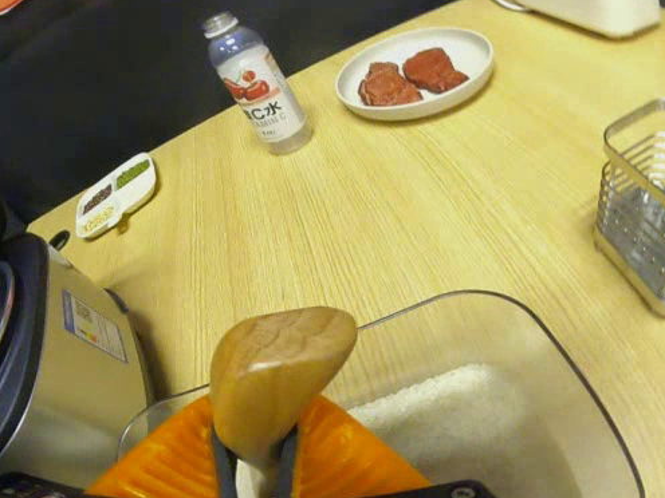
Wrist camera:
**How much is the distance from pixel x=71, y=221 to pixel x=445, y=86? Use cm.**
65.2 cm

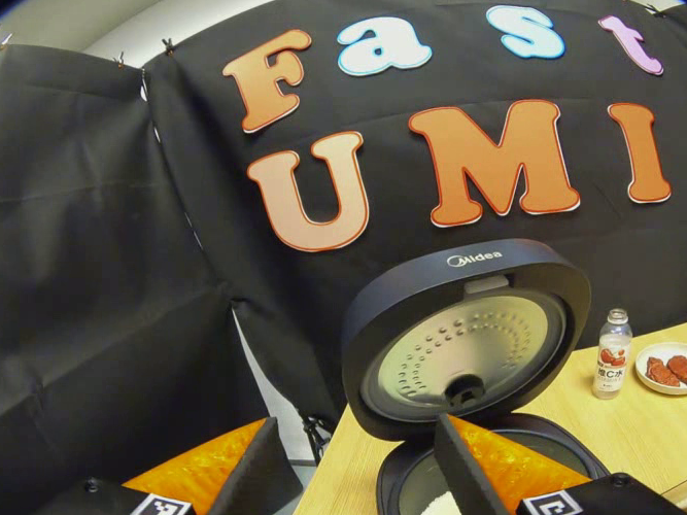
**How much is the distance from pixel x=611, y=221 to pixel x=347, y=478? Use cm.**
84.3 cm

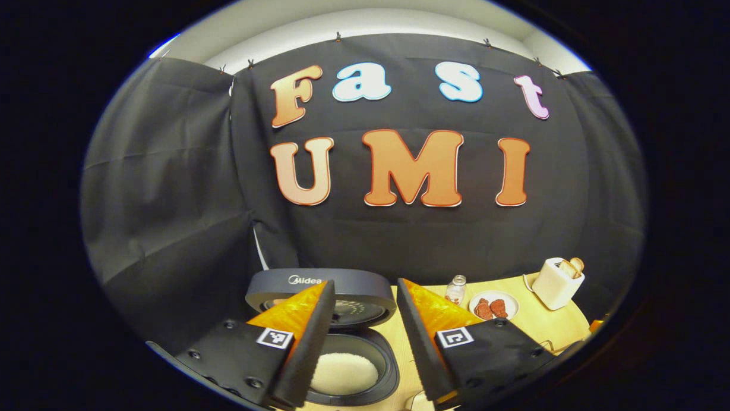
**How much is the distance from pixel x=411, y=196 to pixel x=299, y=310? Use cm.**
61.4 cm

